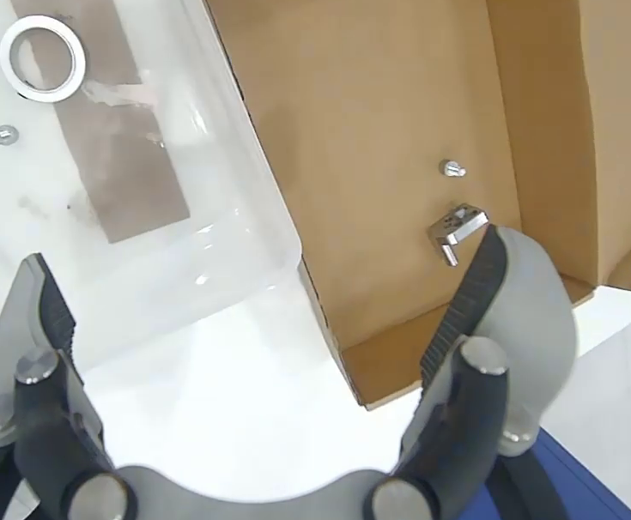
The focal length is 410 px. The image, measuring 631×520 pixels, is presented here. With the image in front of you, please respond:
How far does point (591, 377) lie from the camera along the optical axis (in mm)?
1571

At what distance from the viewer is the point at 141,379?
0.327 meters

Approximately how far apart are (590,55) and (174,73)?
27.1 cm

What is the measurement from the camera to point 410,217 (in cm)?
35.5

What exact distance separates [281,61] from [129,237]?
0.535ft

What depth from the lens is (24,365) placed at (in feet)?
0.253

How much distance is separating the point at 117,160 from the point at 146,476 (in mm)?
247

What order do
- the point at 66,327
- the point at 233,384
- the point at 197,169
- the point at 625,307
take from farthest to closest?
the point at 625,307 > the point at 233,384 > the point at 197,169 > the point at 66,327

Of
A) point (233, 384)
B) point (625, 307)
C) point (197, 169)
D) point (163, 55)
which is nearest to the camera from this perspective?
point (163, 55)

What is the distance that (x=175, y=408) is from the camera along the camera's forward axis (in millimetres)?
348

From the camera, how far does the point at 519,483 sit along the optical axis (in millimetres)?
86

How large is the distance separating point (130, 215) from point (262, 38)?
151 mm

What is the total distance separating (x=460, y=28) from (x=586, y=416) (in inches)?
68.63

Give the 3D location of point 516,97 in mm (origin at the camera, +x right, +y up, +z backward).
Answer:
(156, 126, -334)

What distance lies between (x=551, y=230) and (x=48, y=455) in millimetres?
395

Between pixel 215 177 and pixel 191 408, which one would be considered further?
pixel 191 408

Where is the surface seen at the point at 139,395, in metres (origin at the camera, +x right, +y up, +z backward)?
(-0.141, -0.114, -0.331)

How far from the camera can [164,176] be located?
277 millimetres

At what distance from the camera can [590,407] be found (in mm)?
1629

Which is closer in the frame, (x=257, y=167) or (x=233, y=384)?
(x=257, y=167)

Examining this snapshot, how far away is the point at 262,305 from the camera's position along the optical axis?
1.122ft

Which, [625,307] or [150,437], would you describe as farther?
[625,307]

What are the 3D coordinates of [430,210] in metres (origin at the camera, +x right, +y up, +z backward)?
(0.098, 0.042, -0.360)
